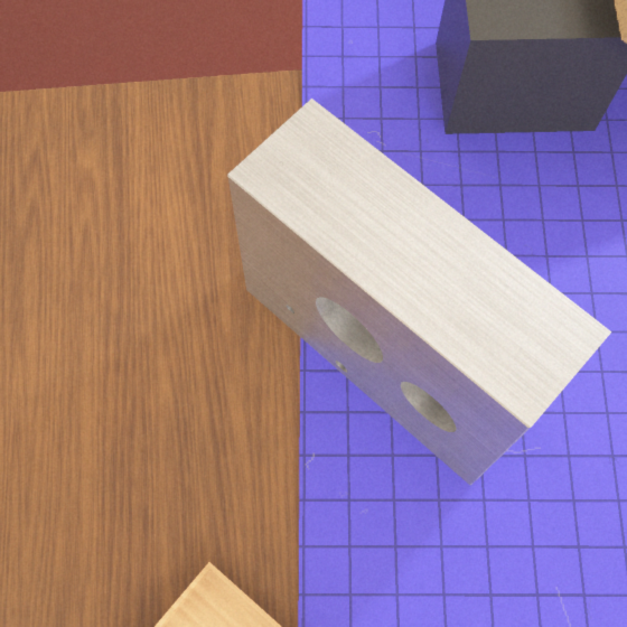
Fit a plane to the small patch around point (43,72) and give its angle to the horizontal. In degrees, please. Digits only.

0

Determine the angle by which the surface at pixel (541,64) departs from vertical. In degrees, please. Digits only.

0

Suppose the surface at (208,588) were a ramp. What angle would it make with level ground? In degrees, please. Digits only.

0

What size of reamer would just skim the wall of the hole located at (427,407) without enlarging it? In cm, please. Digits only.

3

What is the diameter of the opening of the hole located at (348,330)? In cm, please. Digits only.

3

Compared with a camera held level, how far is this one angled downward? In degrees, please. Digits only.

69

